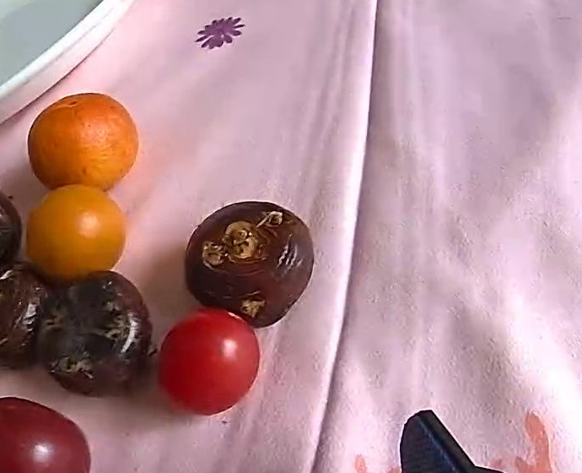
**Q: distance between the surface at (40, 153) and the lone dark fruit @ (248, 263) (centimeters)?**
approximately 10.0 cm

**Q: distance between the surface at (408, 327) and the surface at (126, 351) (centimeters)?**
approximately 8.6 cm

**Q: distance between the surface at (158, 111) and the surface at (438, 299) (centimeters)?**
approximately 15.3 cm

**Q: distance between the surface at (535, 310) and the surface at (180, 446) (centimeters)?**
approximately 11.6 cm

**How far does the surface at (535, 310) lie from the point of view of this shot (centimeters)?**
approximately 14.4 cm

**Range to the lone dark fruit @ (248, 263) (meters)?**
approximately 0.154 m

